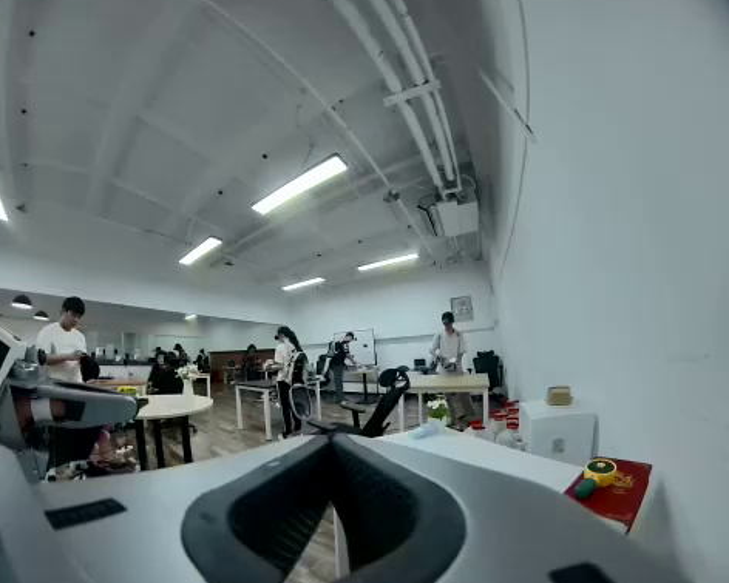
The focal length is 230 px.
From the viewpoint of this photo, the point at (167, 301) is 413.5 centimeters away.
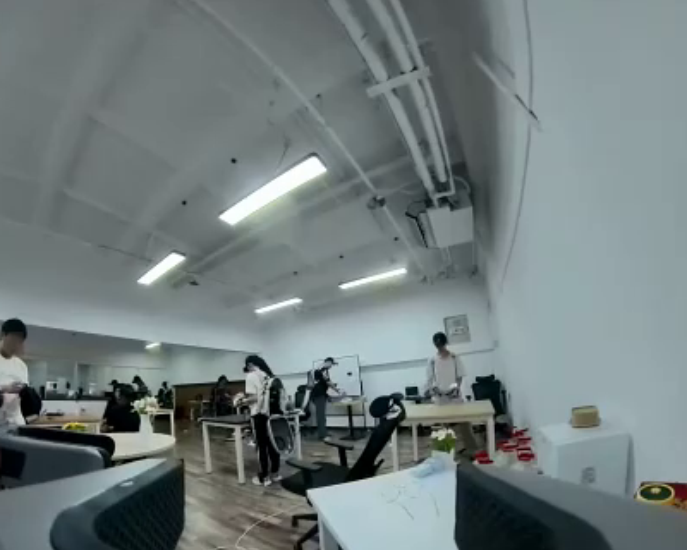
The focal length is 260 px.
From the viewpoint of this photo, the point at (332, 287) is 616.5 centimeters away.
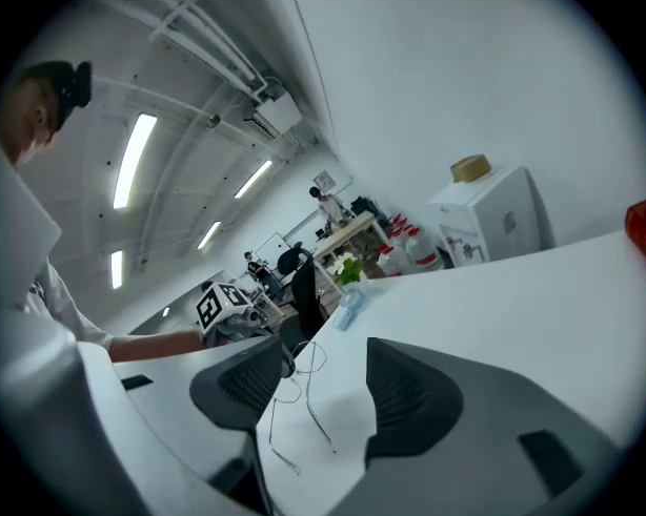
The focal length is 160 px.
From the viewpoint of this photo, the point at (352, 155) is 243.9 centimeters away.
